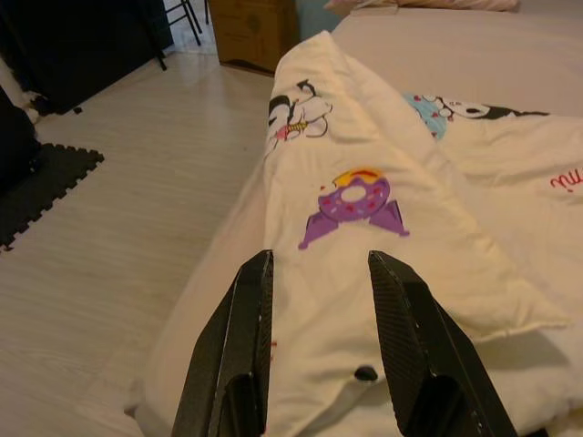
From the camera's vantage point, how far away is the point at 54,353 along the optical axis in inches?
33.32

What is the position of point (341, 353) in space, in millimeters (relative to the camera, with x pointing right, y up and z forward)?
(34, -107, 293)

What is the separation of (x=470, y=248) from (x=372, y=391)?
0.503ft

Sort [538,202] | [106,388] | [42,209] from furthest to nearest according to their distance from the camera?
[42,209] > [106,388] > [538,202]

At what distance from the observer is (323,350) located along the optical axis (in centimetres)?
29.9

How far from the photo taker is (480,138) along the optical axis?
1.924 ft

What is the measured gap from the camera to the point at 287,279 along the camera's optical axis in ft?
1.26

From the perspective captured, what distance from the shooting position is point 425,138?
0.53 meters

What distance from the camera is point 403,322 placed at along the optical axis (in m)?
0.08

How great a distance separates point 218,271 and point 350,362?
0.857 feet

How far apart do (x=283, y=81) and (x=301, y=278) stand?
38.9 centimetres

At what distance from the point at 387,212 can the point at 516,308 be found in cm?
15.0

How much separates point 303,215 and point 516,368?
248mm

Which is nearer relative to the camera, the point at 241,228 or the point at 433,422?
the point at 433,422

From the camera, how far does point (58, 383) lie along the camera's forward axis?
2.646 feet

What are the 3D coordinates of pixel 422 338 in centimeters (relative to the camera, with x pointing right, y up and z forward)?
(2.5, -2.4, 7.6)

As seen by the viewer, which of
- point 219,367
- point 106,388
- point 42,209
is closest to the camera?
point 219,367

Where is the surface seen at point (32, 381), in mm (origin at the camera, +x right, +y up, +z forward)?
(-578, -356, 813)

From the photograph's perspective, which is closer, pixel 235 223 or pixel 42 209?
pixel 235 223

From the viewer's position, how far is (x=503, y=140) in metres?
0.58

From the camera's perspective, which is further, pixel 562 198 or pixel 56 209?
pixel 56 209

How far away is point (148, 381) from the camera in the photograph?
1.352 ft

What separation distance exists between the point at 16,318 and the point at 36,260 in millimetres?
181
